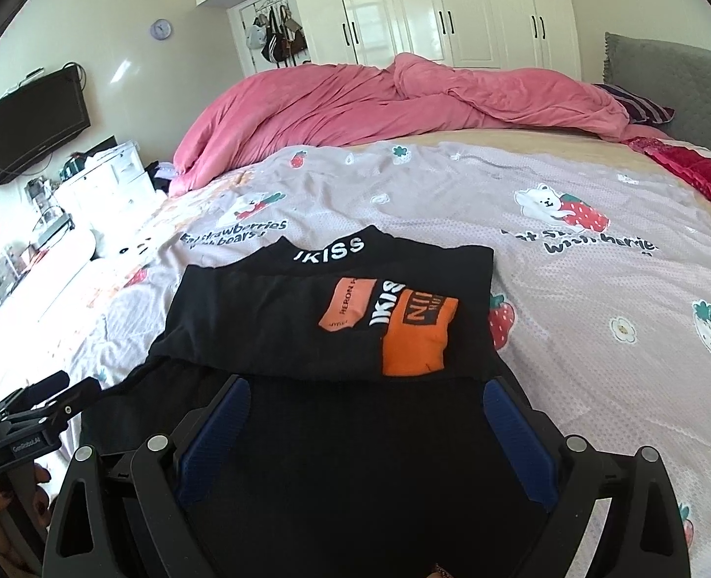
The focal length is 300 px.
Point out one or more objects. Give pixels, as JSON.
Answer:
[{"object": "red cloth", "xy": [698, 176]}, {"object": "grey headboard", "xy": [688, 83]}]

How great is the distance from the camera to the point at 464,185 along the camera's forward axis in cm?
49.2

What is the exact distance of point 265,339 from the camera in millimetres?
278

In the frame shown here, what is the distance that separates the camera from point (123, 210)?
127.9cm

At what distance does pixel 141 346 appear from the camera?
0.330 metres

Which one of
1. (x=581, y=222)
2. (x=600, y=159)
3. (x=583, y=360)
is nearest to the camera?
(x=583, y=360)

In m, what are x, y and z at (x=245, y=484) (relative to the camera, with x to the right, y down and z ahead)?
(-0.080, 0.138, 0.171)

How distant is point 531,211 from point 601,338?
252 mm

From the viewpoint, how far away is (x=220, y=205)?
65.5 centimetres

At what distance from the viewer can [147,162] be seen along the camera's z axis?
169.5 centimetres

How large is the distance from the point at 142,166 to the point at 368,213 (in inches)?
67.97

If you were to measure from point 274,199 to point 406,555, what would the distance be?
2.016ft

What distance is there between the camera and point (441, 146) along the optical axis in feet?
2.125

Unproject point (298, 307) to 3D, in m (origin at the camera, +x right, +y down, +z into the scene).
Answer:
(-0.060, 0.019, 0.309)

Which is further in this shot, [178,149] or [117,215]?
[117,215]

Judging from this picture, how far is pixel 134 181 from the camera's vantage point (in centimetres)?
134.2

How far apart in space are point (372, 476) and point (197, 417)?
0.430 ft

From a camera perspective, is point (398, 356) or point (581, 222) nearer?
point (398, 356)
